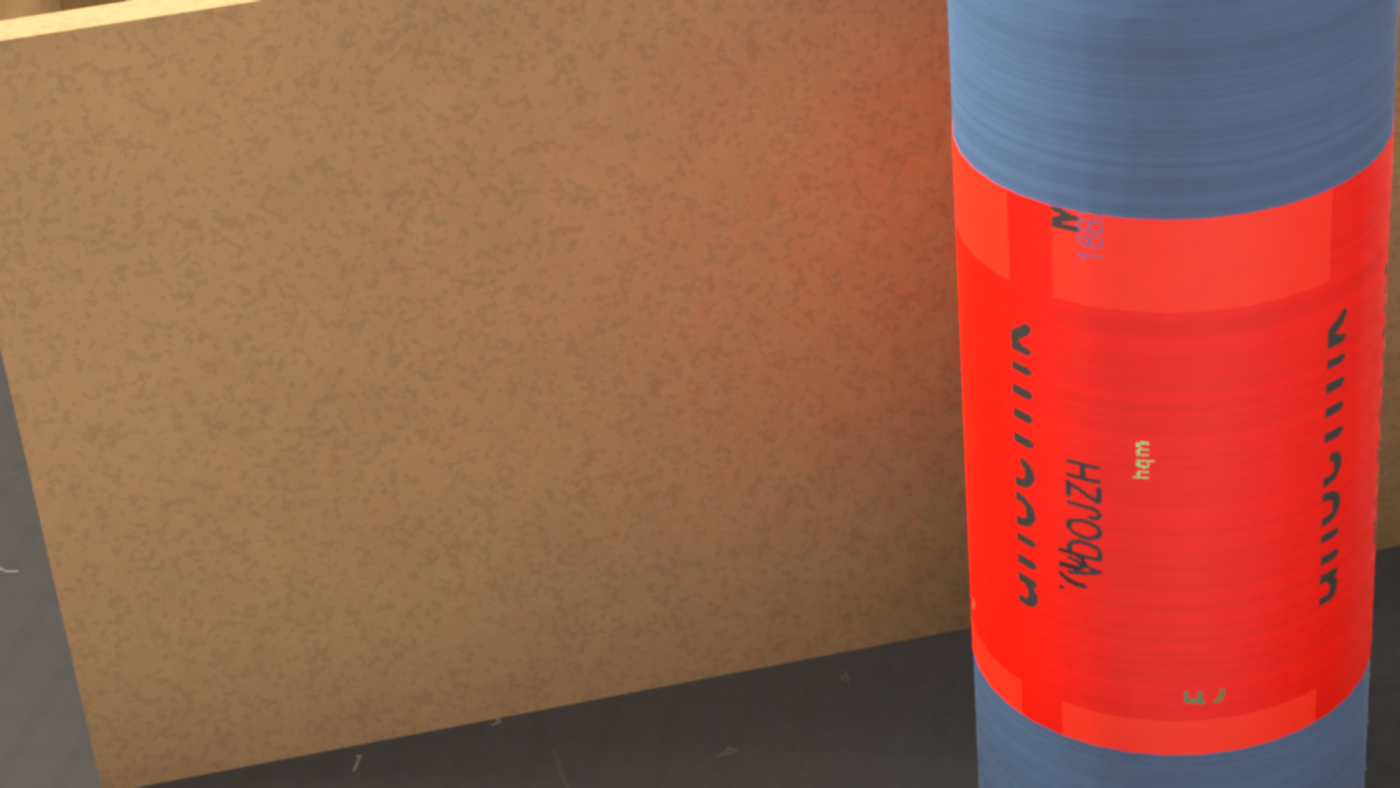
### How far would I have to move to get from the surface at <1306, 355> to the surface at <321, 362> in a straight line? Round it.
8 in

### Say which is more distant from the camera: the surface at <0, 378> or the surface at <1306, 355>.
the surface at <0, 378>

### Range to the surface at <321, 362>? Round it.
23 in

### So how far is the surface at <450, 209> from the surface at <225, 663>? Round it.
4 in

